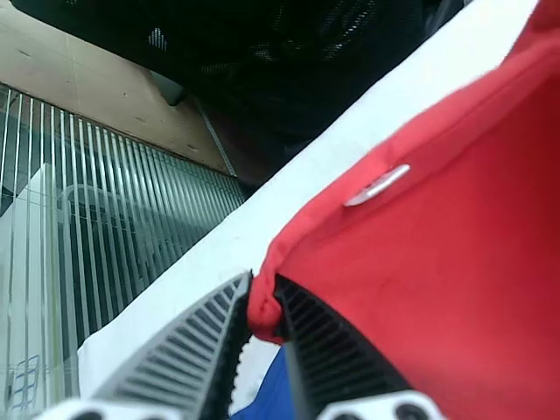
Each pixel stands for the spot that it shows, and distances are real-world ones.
How far is point (303, 353) from point (153, 321)? Reply in plain English. Roughly 44.3 cm in a straight line.
How far is point (45, 186) from point (342, 388)? Reply in plain English. Roughly 80.2 cm in a straight line.
How far is point (228, 73) from point (259, 306)? Reply in plain English. Roughly 62.1 cm in a straight line.
How far is point (342, 388) from me, looking through this camera? Reply in plain English. Around 8.3 cm.
When you look at this photo, can you tell me which of the two, point (228, 73) or point (199, 182), is positioned farther away from the camera that took it? Reply in plain English. The farther one is point (199, 182).
What is the distance between the camera and point (303, 353)? Reply in plain English. I'd say 9.6 cm.
